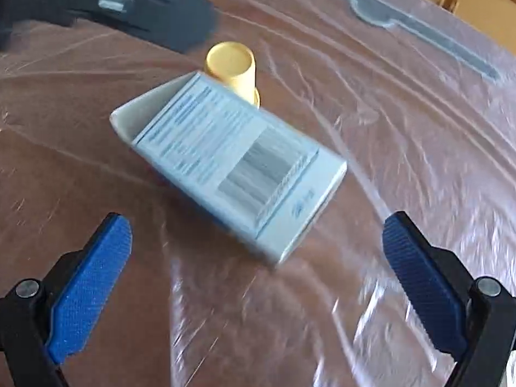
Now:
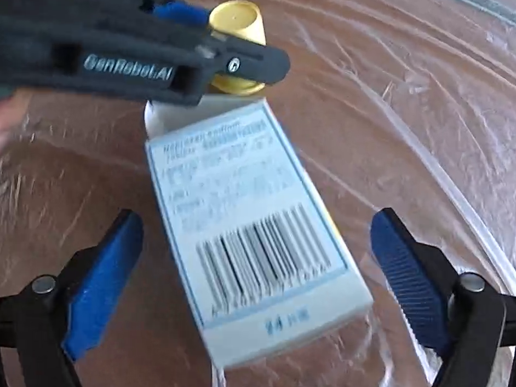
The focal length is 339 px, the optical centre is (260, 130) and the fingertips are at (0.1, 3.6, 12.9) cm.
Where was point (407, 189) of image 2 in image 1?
[348, 212]
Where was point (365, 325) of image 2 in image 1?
[302, 322]
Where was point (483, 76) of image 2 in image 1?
[430, 113]
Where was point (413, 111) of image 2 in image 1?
[360, 142]
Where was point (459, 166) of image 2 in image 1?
[395, 194]
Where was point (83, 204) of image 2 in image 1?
[60, 200]
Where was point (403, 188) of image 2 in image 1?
[345, 211]
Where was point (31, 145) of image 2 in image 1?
[9, 139]
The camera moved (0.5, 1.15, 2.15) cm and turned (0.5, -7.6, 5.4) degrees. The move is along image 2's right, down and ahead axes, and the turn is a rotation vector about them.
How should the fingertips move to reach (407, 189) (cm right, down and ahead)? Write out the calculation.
Same point in image 1: (348, 212)
Lens distortion: too large to triangulate
Depth by eye ≈ 14.1 cm
Right of the camera ≈ 6.7 cm
Down from the camera ≈ 2.7 cm
From the fingertips = (right, down, depth) − fingertips = (6.7, 2.7, 14.1) − (0.1, 3.6, 12.9) = (6.6, -0.9, 1.2) cm
Between the fingers? no
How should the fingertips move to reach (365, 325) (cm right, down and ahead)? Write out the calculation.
Same point in image 1: (302, 322)
Lens distortion: too large to triangulate
Depth by eye ≈ 11.0 cm
Right of the camera ≈ 4.1 cm
Down from the camera ≈ 7.5 cm
From the fingertips = (right, down, depth) − fingertips = (4.1, 7.5, 11.0) − (0.1, 3.6, 12.9) = (4.0, 3.9, -1.9) cm
Between the fingers? no
